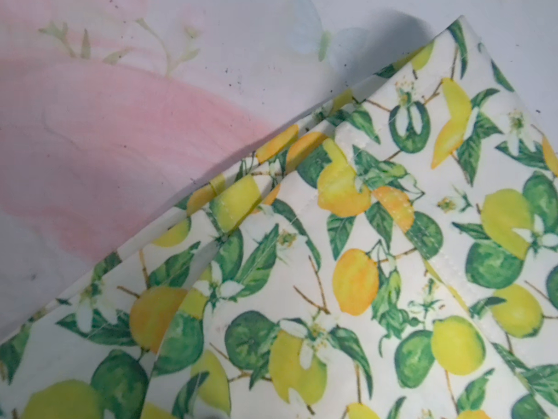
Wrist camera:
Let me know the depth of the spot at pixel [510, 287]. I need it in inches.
6.2
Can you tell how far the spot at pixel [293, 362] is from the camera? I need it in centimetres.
11.0
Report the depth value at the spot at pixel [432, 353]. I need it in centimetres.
13.5
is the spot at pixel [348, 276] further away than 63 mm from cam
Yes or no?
yes
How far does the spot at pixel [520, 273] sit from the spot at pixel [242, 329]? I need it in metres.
0.133
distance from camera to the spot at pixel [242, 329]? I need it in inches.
4.2
